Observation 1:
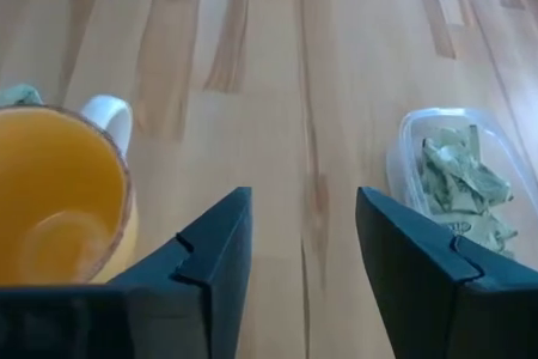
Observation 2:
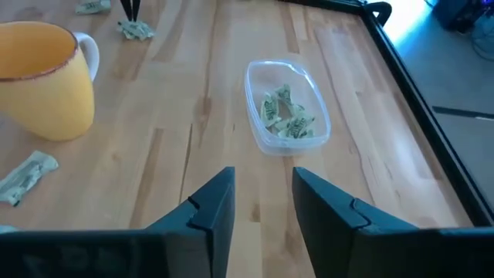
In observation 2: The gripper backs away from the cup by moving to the right.
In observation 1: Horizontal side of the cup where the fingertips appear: right
